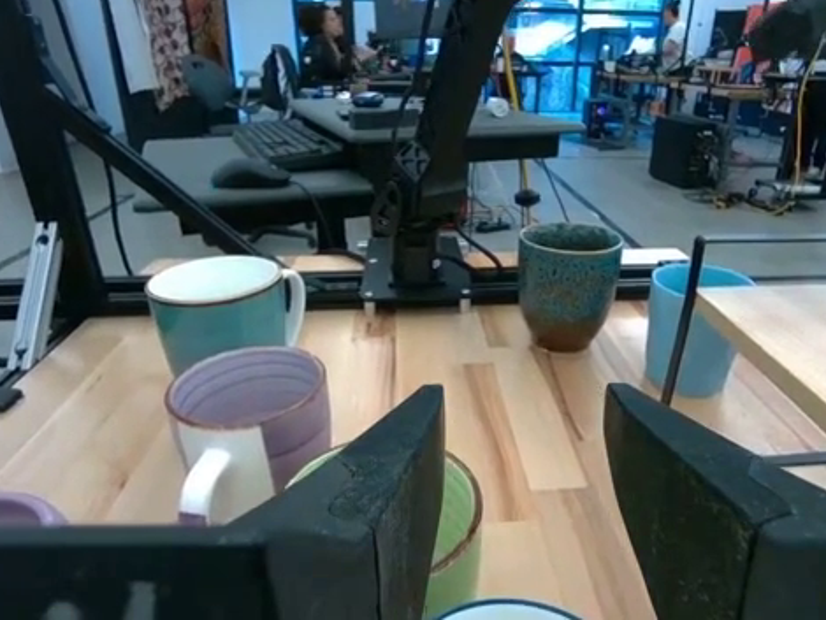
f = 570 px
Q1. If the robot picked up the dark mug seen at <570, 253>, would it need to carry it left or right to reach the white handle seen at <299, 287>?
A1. left

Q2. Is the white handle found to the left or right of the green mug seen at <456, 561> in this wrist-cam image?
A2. left

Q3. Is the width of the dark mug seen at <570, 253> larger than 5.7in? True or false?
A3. False

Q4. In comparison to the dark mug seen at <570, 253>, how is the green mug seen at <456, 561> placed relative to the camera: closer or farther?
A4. closer

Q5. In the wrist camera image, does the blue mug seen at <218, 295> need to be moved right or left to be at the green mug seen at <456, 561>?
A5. right

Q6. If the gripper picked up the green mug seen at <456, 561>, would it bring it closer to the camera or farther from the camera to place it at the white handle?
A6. farther

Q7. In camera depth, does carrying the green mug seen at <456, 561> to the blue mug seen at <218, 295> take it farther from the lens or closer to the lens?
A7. farther

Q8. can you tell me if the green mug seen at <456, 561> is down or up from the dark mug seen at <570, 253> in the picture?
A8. down

